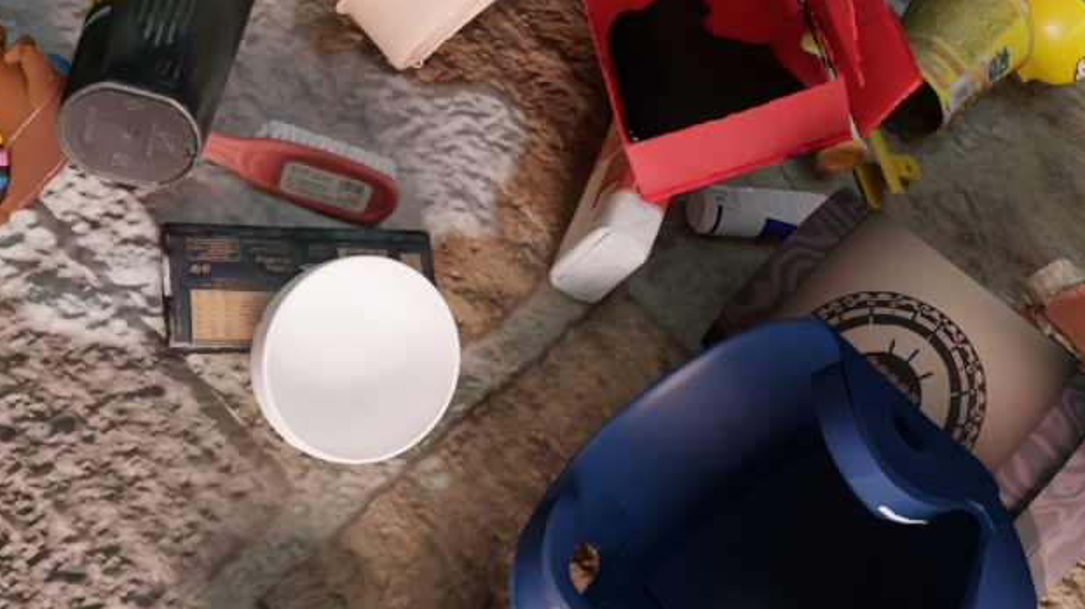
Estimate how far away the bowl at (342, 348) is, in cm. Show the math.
Endpoints: (250, 359), (461, 359)
Actual span ≈ 10.9 cm
Span in pixels = 461 − 250 = 211 px
Focal length ≈ 1600 px
Distance from the camera = focal length × actual span / span in pixels = 1600 × 10.9 / 211 = 82.7 cm
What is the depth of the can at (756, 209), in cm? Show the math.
Endpoints: (685, 198), (816, 210)
Actual span ≈ 8.5 cm
Span in pixels = √((816 − 685)² + (210 − 198)²) = 132 px
Distance from the camera = focal length × actual span / span in pixels = 1600 × 8.5 / 132 = 103.0 cm
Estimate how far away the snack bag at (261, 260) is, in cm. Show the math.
Endpoints: (161, 280), (435, 280)
Actual span ≈ 14.8 cm
Span in pixels = 435 − 161 = 274 px
Distance from the camera = focal length × actual span / span in pixels = 1600 × 14.8 / 274 = 86.4 cm
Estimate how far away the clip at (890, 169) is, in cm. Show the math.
Endpoints: (865, 135), (912, 183)
Actual span ≈ 4.6 cm
Span in pixels = √((912 − 865)² + (183 − 135)²) = 67 px
Distance from the camera = focal length × actual span / span in pixels = 1600 × 4.6 / 67 = 109.9 cm
